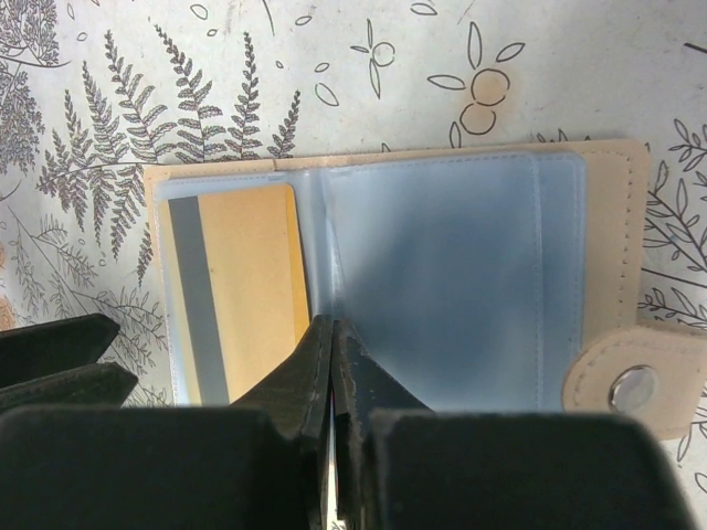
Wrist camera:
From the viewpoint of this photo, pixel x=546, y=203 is 4.5 inches away.
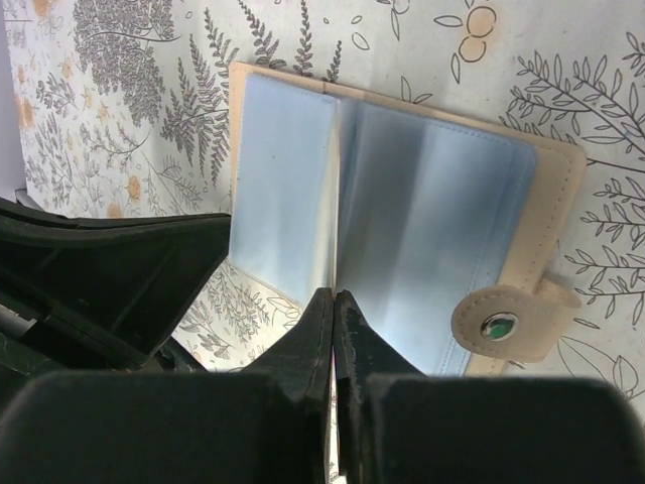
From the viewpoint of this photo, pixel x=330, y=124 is 6.8 inches away.
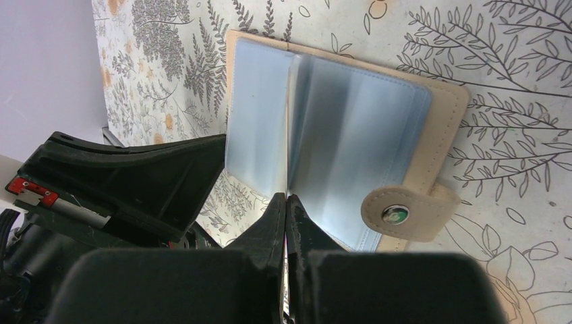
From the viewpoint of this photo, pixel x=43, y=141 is 21.3 inches away.
